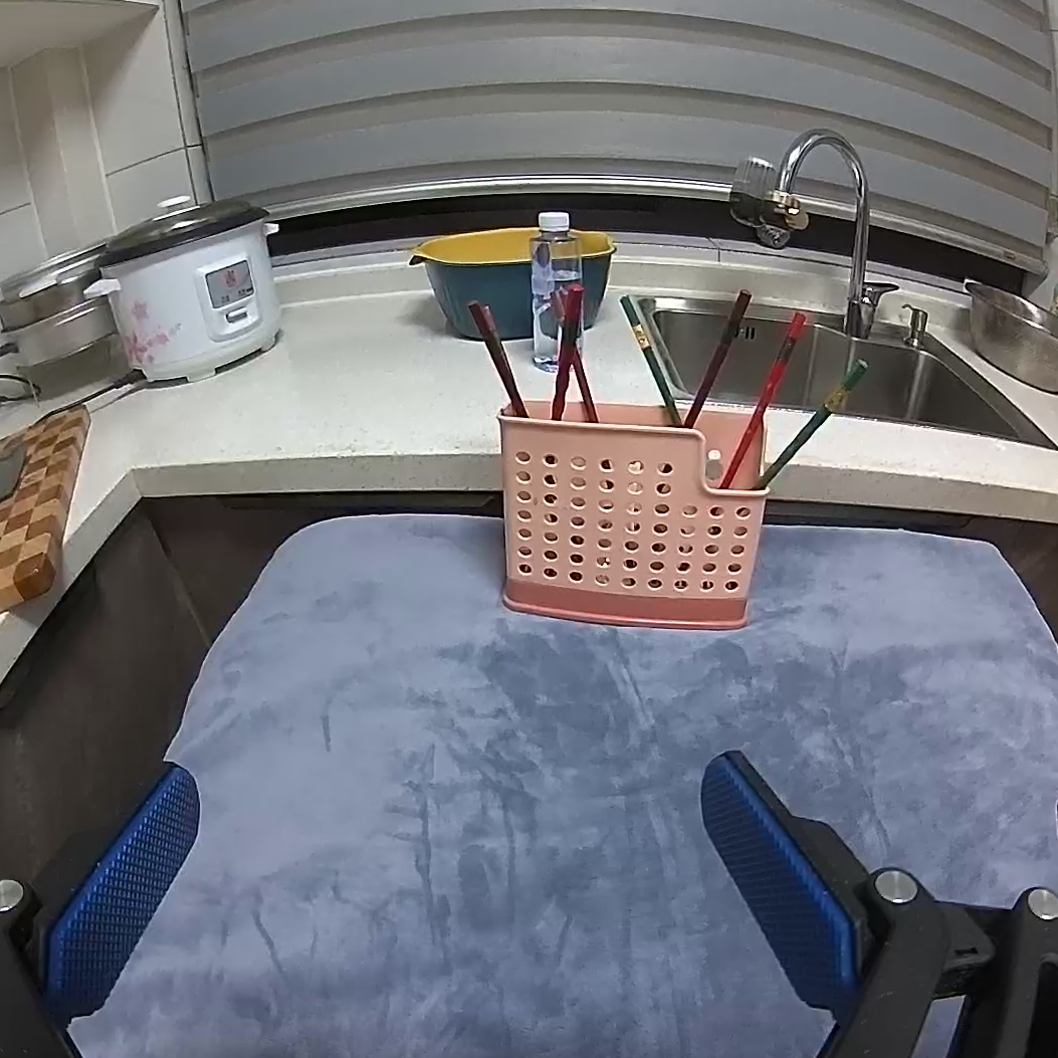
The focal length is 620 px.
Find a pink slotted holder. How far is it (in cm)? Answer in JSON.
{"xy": [619, 518], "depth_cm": 40.0}
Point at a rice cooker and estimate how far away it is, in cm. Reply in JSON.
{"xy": [189, 282], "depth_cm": 68.3}
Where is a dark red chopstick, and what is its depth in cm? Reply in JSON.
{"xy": [781, 364], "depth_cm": 36.7}
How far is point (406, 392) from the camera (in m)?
0.659
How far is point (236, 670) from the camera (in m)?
0.442
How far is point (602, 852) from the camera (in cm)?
30.3
